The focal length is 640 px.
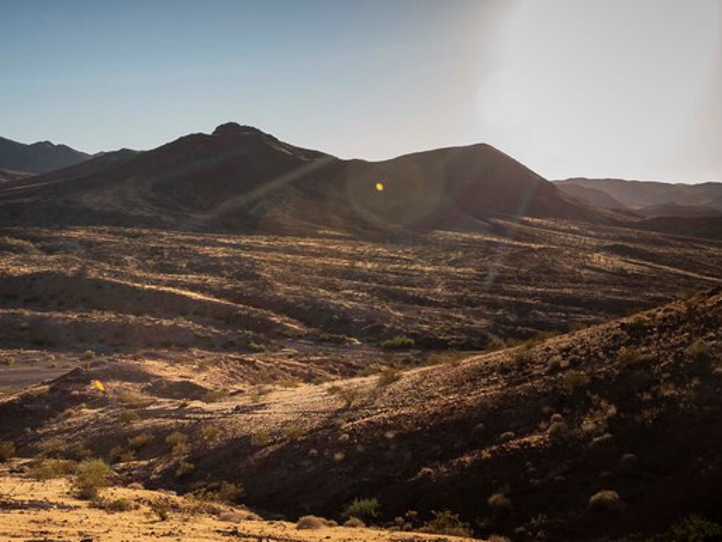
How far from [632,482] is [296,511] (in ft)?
24.1

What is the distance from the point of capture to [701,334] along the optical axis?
18.7 meters

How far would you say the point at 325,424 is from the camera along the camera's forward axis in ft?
64.0

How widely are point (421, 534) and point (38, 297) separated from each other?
173 feet

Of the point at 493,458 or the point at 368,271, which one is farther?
the point at 368,271

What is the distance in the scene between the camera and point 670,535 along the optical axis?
40.5 ft

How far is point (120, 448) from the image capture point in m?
20.3

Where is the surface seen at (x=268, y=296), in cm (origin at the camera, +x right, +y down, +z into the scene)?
(-915, 254, 5952)

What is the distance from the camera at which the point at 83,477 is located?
16501 millimetres

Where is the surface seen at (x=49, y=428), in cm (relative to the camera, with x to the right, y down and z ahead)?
(-1211, 617, 2258)

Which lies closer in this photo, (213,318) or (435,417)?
(435,417)

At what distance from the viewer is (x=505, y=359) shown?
21947mm

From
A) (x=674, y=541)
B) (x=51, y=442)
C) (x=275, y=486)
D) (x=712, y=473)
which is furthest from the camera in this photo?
(x=51, y=442)

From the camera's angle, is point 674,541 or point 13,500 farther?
point 13,500

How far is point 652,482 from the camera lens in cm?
1390

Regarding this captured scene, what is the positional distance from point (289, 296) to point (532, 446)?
45395 mm

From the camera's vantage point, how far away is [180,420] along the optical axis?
2208cm

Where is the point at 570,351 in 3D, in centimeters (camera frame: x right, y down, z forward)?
(600, 250, 2065)

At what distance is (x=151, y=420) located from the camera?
885 inches

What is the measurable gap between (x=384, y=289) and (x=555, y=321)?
53.8 feet

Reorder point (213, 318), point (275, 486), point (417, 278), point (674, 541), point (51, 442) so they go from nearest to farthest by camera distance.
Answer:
1. point (674, 541)
2. point (275, 486)
3. point (51, 442)
4. point (213, 318)
5. point (417, 278)

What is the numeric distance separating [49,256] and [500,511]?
69.5 metres

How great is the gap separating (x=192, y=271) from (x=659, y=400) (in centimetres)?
5839
